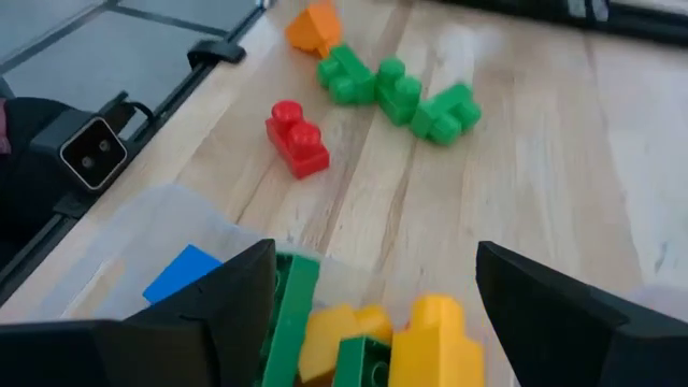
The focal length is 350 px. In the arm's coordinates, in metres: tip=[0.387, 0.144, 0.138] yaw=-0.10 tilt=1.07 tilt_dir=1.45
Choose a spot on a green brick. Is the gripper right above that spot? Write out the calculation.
Green brick: pixel (363, 355)
Spot straight below the gripper: (363, 334)
Gap right in the picture ≈ 0.000 m
Gap up in the picture ≈ -0.009 m
Picture right, in the arm's axes = (cos(yaw), sin(yaw)) = (cos(-0.10), sin(-0.10)) = (0.995, -0.100)
Picture up, in the arm's axes = (-sin(yaw), cos(yaw)) = (0.100, 0.995)
Move = gap right * picture right + gap up * picture up = 0.000 * (0.995, -0.100) + (-0.009) * (0.100, 0.995) = (-0.001, -0.009) m
Goal = tip + move = (0.387, 0.144) + (-0.001, -0.009) = (0.386, 0.135) m
Distance to move = sqrt((-0.001)^2 + (-0.009)^2) = 0.009 m
Lined up (within 0.02 m)? 0.009 < 0.02, so yes
